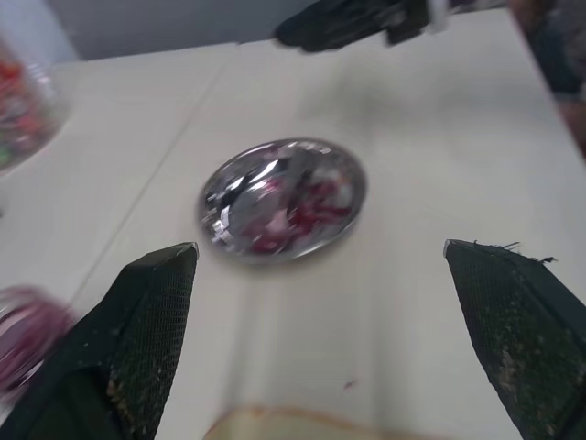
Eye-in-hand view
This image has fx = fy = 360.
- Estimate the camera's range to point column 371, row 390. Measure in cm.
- About 20.0 centimetres
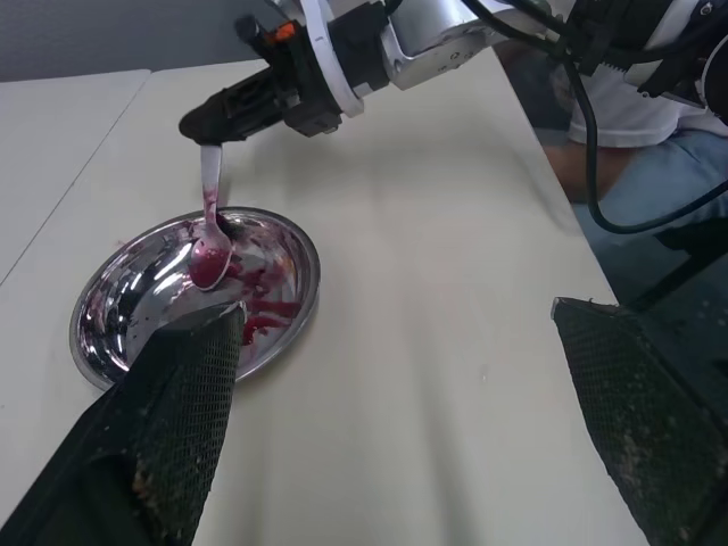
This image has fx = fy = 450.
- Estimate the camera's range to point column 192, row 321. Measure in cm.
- About 8.1 centimetres
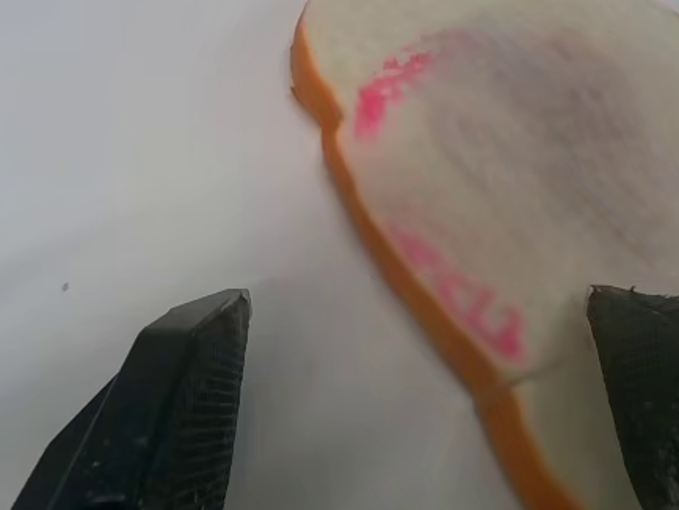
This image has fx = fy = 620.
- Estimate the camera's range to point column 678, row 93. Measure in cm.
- About 13.0 centimetres
